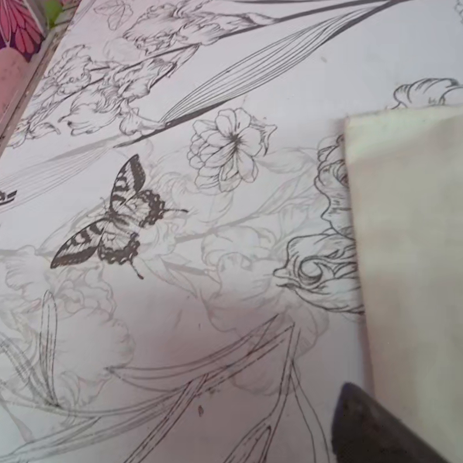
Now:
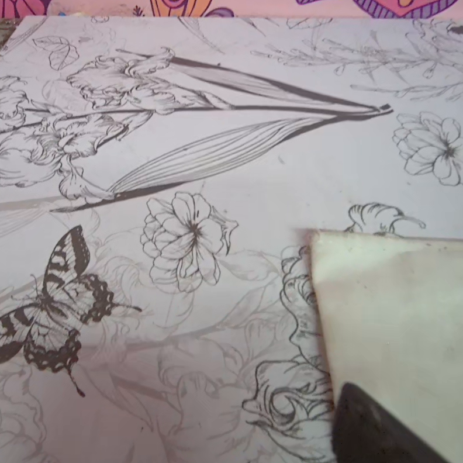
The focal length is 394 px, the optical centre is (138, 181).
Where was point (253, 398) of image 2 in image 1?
[283, 267]
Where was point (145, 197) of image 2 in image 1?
[191, 121]
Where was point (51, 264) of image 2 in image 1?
[115, 187]
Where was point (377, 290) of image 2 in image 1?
[412, 159]
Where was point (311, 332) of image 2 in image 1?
[343, 208]
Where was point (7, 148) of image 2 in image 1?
[78, 105]
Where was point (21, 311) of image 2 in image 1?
[94, 225]
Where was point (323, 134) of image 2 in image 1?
[373, 22]
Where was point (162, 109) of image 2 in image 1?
[207, 40]
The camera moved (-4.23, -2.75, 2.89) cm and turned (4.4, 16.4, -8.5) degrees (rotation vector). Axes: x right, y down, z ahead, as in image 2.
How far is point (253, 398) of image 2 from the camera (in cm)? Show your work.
In image 1: (283, 267)
Lens distortion: small, but non-square pixels can throw off triangulation
Depth by eye ≈ 16.8 cm
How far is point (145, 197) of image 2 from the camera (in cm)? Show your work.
In image 1: (191, 121)
Lens distortion: small
With the camera's turn undone = (191, 121) rotated by (-4.4, -16.4, 8.5) degrees = (84, 152)
Parallax in x = 84 - 145 = -61 px
Pixels from centre = 84 - 138 = -54 px
Depth = (focal length × move right - pixels from centre × move ahead) / parallax = (394 × (-4.23) - (-54) × 2.89) / (-61) = (-1666.62 - (-156.06)) / (-61) = -1510.56 / (-61) = 24.8 cm
